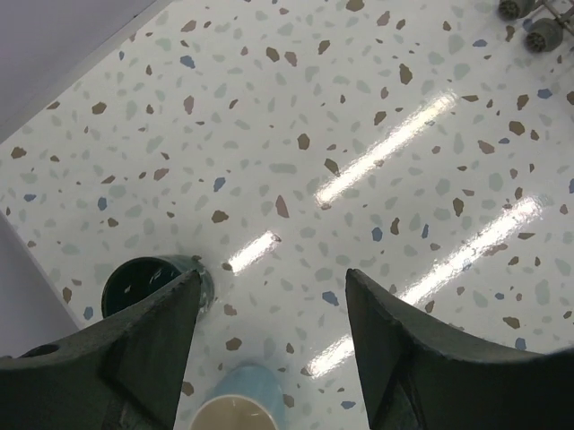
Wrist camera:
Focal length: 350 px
**From the camera's view, can you rule out the light blue mug located at (246, 402) being to the right of the dark teal mug located at (140, 277)?**
No

**Of the dark teal mug located at (140, 277) and the light blue mug located at (246, 402), how many sit further right in the photo than the light blue mug located at (246, 402): one or none?**
None

**With y measured upward from the image's bottom edge, is the y of the dark teal mug located at (140, 277) greater than the y of the light blue mug located at (246, 402)?**
Yes

